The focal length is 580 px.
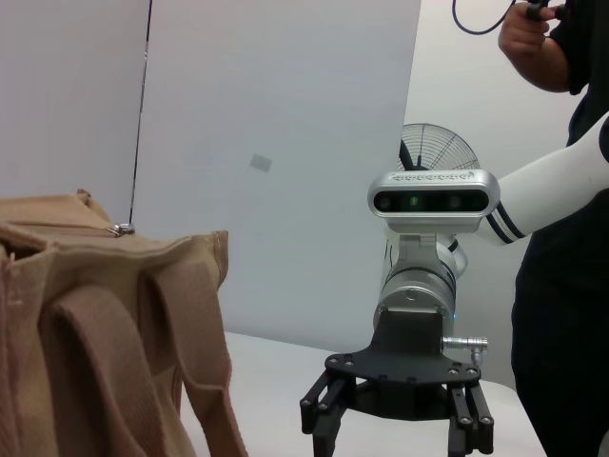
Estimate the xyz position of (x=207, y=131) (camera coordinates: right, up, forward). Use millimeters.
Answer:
(-140, 155, 903)

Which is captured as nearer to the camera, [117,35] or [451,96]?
[117,35]

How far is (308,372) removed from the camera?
0.792 meters

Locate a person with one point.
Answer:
[560, 238]

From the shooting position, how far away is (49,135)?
28.39 inches

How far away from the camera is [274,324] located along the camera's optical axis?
0.923m

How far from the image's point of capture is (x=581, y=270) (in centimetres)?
94.7

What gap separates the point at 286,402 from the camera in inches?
27.14

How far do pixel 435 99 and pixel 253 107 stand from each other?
1564 mm

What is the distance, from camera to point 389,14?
838 mm

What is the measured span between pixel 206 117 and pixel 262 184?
0.135 meters

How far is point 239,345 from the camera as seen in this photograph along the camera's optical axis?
2.863ft

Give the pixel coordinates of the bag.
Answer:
(104, 342)

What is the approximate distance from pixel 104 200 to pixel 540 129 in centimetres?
188.2

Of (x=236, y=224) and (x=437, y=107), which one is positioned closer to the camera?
(x=236, y=224)

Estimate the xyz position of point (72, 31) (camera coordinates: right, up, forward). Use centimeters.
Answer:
(-27.7, 24.5, 72.0)

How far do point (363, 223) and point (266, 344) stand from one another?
0.238 metres

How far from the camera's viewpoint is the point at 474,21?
7.041 ft
